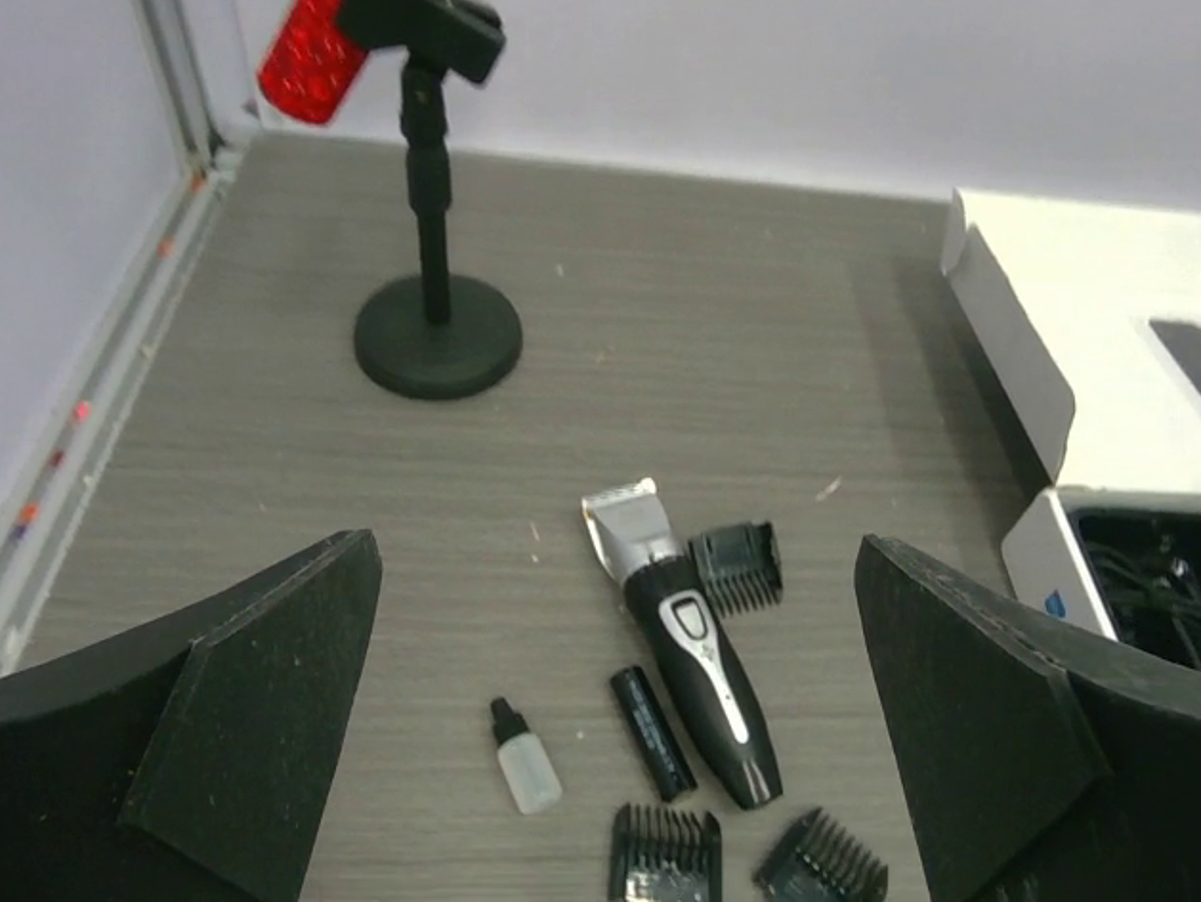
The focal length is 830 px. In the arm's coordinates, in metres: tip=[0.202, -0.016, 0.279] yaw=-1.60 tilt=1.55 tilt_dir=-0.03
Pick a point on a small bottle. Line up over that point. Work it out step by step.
Small bottle: pixel (526, 767)
Spot straight below the gripper: (538, 876)
Gap right in the image ≈ -0.009 m
Gap up in the image ≈ 0.041 m
Image right, in the arm's axes = (cos(yaw), sin(yaw)) = (cos(-1.60), sin(-1.60)) = (-0.029, -1.000)
Image up, in the arm's axes = (-sin(yaw), cos(yaw)) = (1.000, -0.029)
Move = gap right * image right + gap up * image up = -0.009 * (-0.029, -1.000) + 0.041 * (1.000, -0.029) = (0.041, 0.008) m
New position = tip + move = (0.202, -0.016) + (0.041, 0.008) = (0.243, -0.008) m
Distance to move = sqrt(0.041^2 + 0.008^2) = 0.042 m
Already lined up (within 0.02 m)? 0.042 >= 0.02, so no
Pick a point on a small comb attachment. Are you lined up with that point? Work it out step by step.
Small comb attachment: pixel (667, 843)
Spot straight below the gripper: (538, 876)
Gap right in the image ≈ 0.056 m
Gap up in the image ≈ 0.013 m
Image right, in the arm's axes = (cos(yaw), sin(yaw)) = (cos(-1.60), sin(-1.60)) = (-0.029, -1.000)
Image up, in the arm's axes = (-sin(yaw), cos(yaw)) = (1.000, -0.029)
Move = gap right * image right + gap up * image up = 0.056 * (-0.029, -1.000) + 0.013 * (1.000, -0.029) = (0.011, -0.056) m
New position = tip + move = (0.202, -0.016) + (0.011, -0.056) = (0.213, -0.072) m
Distance to move = sqrt(0.011^2 + (-0.056)^2) = 0.057 m
Lined up (within 0.02 m)? 0.057 >= 0.02, so no
